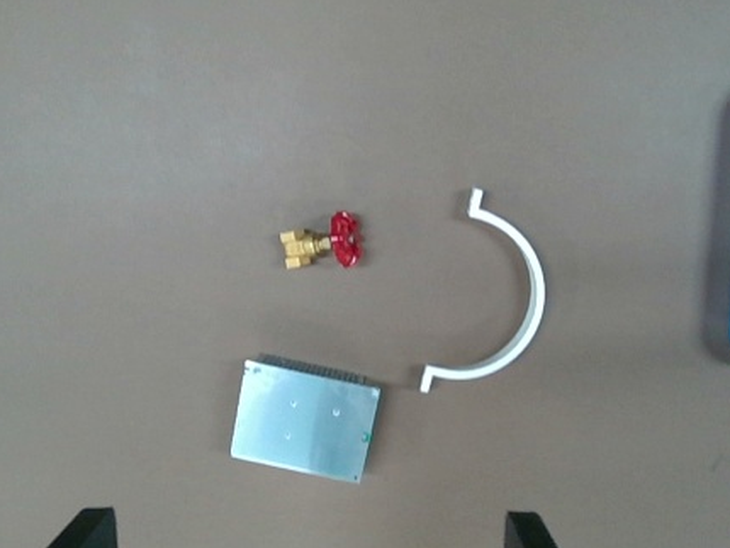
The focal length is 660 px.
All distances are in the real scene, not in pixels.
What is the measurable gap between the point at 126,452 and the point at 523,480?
0.411m

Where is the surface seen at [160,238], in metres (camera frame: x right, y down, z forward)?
(-0.201, -0.035, 0.645)

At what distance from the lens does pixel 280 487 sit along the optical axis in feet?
2.209

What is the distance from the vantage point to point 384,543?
2.220ft

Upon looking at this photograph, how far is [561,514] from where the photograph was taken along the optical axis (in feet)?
2.181

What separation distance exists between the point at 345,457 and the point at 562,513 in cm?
23.4

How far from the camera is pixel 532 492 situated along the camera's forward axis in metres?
0.663

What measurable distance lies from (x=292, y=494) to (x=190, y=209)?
309mm

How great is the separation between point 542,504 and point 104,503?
0.459m

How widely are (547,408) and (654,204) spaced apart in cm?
21.9

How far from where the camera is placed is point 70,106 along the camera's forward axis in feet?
2.069

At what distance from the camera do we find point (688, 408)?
645 mm

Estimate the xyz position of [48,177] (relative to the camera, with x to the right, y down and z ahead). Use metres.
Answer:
(-0.311, -0.095, 0.641)

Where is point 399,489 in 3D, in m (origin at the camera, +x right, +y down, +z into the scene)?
(0.036, 0.222, 0.668)

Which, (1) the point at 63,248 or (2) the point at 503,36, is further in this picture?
(1) the point at 63,248

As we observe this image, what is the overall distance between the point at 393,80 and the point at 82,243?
1.123ft

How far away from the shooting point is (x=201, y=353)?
658 millimetres

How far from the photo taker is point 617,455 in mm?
654

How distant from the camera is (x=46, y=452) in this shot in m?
0.679

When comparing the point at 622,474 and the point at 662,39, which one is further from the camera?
the point at 622,474
